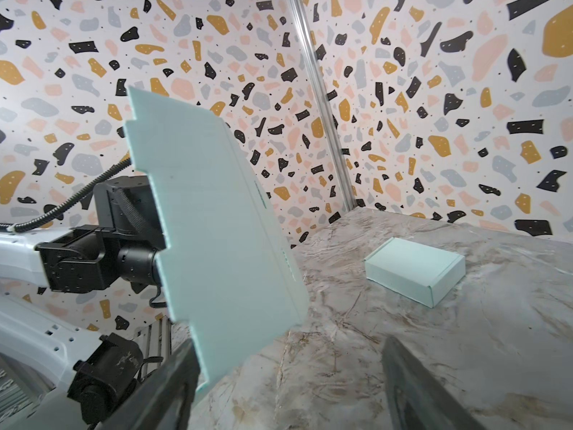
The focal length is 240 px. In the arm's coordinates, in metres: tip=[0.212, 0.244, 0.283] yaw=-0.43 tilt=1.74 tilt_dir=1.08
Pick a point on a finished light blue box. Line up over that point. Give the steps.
Finished light blue box: pixel (420, 271)
Going straight down, the gripper lands at: (288, 349)
Offset right in the picture ≈ 0.182 m
Offset up in the picture ≈ 0.319 m
Picture right, in the arm's axes = (cos(yaw), sin(yaw)) = (cos(-0.43), sin(-0.43)) = (0.909, -0.417)
Picture up, in the arm's axes = (-sin(yaw), cos(yaw)) = (0.417, 0.909)
Move = offset right * picture right + offset up * picture up = 0.182 * (0.909, -0.417) + 0.319 * (0.417, 0.909) = (0.298, 0.214) m
New position = tip + move = (0.212, 0.244) + (0.298, 0.214) = (0.510, 0.458) m
Distance to move = sqrt(0.298^2 + 0.214^2) = 0.367 m
Lined up already (within 0.02 m)? 0.367 >= 0.02, so no
